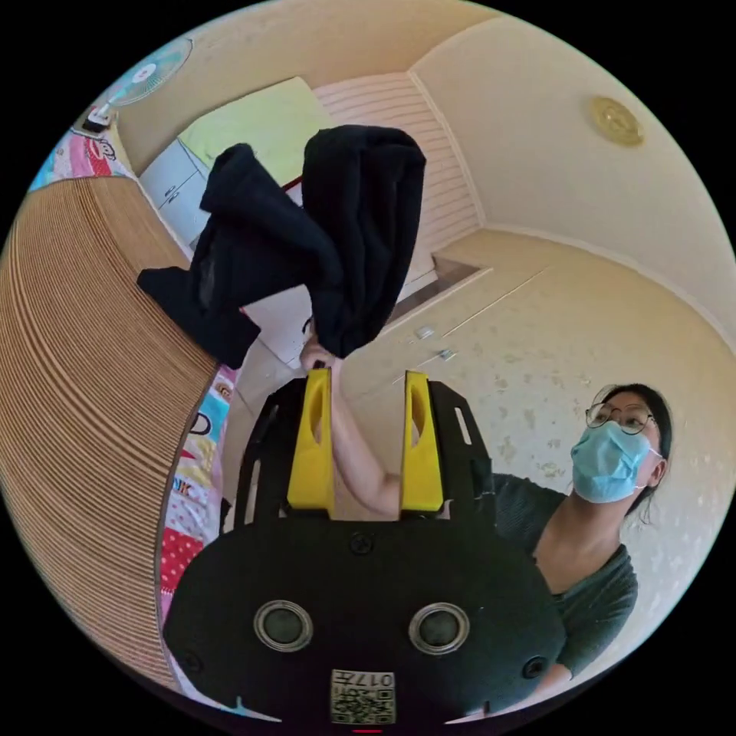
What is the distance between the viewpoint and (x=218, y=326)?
0.51 metres

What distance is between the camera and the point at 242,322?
0.60 meters
